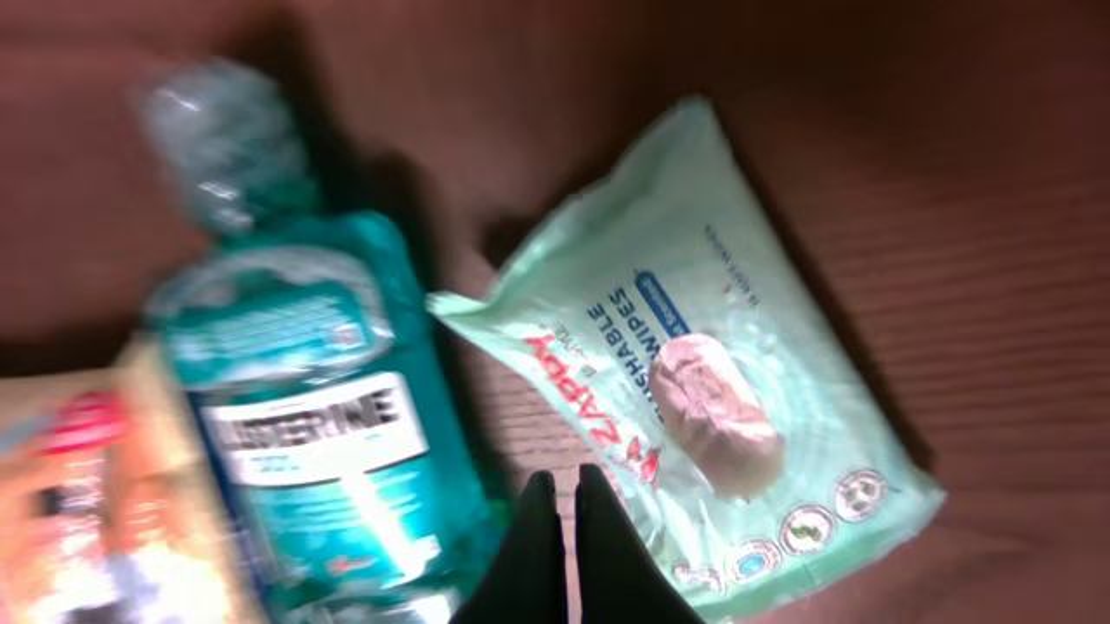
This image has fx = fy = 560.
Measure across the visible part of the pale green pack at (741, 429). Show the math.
Physical span ≈ 13.6 cm
Edges: (566, 203), (852, 571)
Span in pixels = √((852 − 566)² + (571 − 203)²) = 466 px
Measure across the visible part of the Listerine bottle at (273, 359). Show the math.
Physical span ≈ 6.9 cm
Edges: (189, 394), (422, 300)
Span in pixels = √((422 − 189)² + (394 − 300)²) = 251 px
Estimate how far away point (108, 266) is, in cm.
18.5
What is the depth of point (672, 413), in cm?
15.2
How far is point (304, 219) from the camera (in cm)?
14.1
